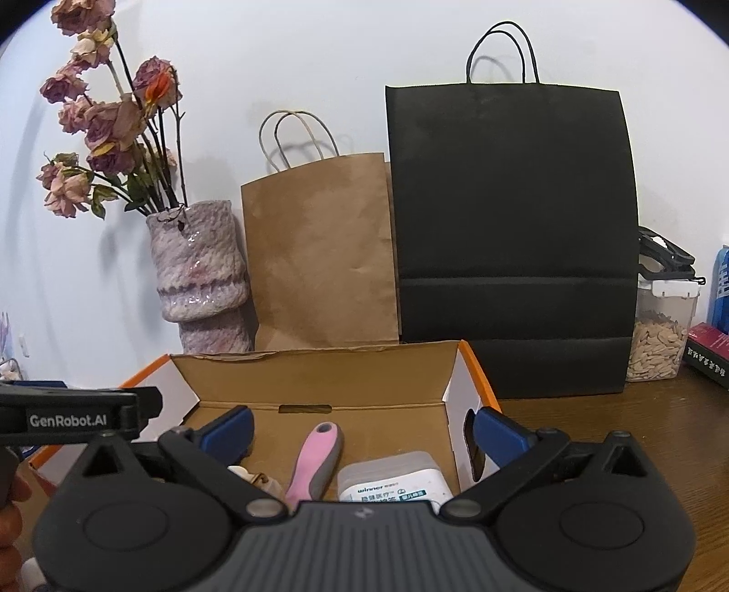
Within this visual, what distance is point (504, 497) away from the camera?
5.9 centimetres

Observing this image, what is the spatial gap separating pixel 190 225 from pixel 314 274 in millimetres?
172

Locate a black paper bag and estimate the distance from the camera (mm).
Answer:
[509,237], 293 mm

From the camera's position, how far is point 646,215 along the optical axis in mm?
328

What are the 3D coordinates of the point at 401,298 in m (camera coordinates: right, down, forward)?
(0.035, -0.030, 0.335)

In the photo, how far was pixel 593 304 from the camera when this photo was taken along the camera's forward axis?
0.284 m

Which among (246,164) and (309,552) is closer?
(309,552)

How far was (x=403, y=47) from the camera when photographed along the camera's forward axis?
333 mm

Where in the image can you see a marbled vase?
[200,273]

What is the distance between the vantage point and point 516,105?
0.825 ft

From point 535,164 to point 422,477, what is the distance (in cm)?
28.6

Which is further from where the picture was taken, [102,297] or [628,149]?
[102,297]

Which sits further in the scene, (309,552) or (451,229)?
(451,229)

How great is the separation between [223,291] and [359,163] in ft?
0.765

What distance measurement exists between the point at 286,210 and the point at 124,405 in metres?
0.325

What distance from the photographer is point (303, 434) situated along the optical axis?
1.032 ft

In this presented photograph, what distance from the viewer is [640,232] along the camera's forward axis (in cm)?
27.9

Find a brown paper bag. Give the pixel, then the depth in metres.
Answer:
(318, 251), 0.388 metres

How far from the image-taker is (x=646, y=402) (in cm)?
26.9

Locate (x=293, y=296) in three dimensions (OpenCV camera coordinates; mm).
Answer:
(-90, -41, 415)
